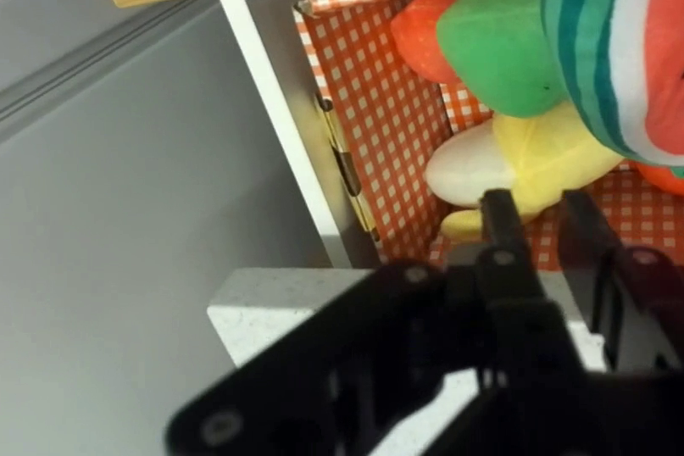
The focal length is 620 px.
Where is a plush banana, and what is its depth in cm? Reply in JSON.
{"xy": [552, 154], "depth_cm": 31.8}
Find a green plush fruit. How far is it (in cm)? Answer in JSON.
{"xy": [501, 45], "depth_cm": 26.1}
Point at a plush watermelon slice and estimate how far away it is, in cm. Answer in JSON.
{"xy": [649, 16], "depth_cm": 16.8}
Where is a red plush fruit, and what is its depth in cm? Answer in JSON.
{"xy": [429, 36], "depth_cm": 30.4}
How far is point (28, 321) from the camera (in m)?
0.306
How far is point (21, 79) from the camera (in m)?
0.310
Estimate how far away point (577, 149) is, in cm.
31.6
